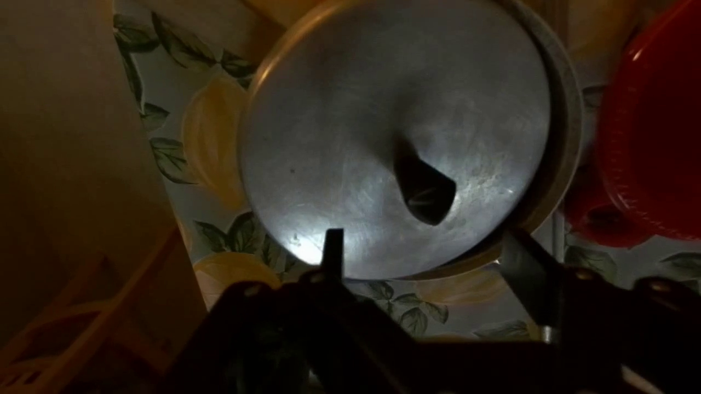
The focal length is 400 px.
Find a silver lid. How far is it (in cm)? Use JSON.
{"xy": [351, 137], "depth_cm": 17.9}
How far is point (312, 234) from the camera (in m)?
0.20
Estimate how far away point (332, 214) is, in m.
0.20
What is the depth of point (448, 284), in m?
0.31
